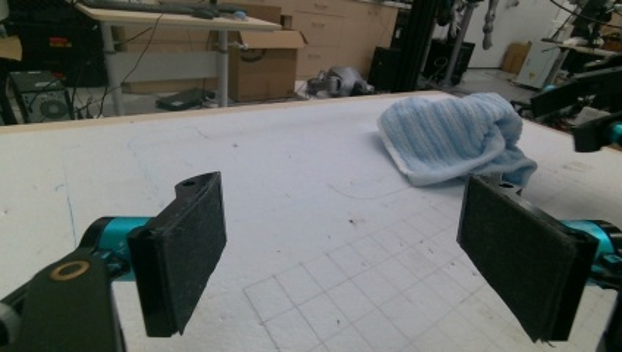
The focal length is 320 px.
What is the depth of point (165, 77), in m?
1.72
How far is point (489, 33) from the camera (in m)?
3.38
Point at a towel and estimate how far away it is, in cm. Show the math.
Position in the image: (449, 137)
Edges: (456, 99), (456, 176)
Size in the image = 176 - 99 = 77 px
Actual size ≈ 8.0 cm
Distance from the camera = focal length × actual size / size in the image = 320 × 8.0 / 77 = 33.2 cm
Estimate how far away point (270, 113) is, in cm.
43.1
